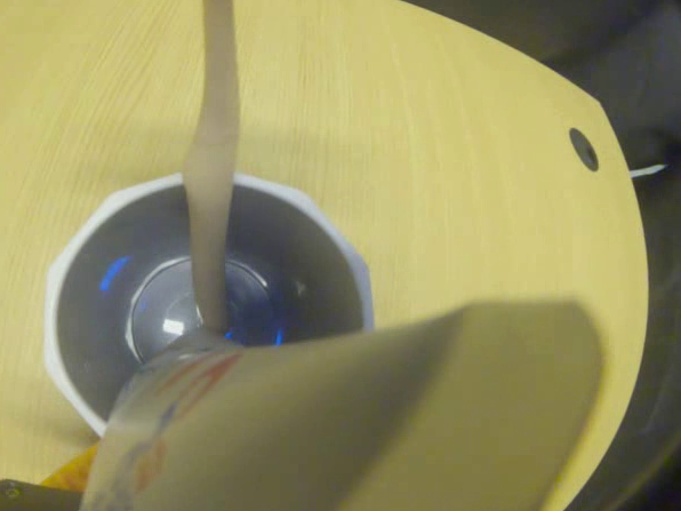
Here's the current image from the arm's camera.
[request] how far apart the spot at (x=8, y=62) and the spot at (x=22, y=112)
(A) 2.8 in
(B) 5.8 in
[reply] (A)
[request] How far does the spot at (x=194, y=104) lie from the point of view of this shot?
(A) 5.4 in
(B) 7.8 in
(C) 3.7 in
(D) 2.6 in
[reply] (B)
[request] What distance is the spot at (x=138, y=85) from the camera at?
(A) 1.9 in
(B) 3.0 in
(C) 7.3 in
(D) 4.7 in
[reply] (C)
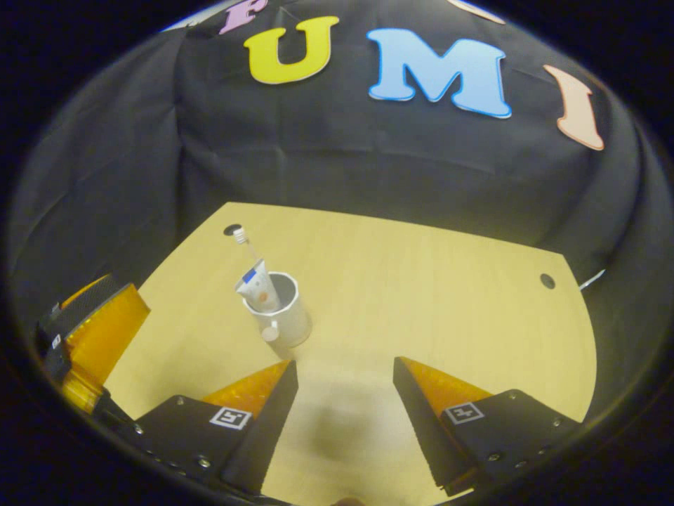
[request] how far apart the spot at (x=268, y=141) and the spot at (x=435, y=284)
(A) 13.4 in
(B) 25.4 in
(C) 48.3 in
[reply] (B)
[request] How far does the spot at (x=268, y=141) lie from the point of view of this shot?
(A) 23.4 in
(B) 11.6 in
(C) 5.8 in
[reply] (A)
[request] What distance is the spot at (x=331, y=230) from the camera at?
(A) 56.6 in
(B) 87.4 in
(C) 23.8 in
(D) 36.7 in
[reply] (C)
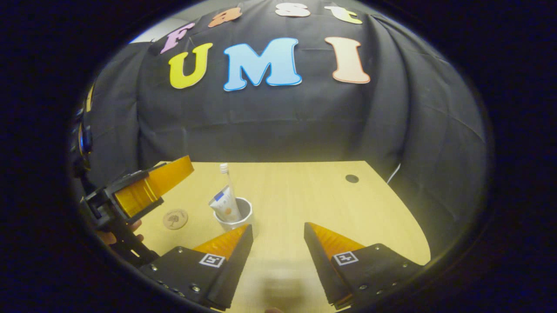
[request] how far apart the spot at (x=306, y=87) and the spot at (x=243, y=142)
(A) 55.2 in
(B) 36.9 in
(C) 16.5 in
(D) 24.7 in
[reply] (C)
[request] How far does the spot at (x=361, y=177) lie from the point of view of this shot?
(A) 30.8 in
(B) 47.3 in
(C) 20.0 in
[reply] (C)
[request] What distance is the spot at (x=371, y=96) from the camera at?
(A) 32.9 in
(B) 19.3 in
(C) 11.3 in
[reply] (B)
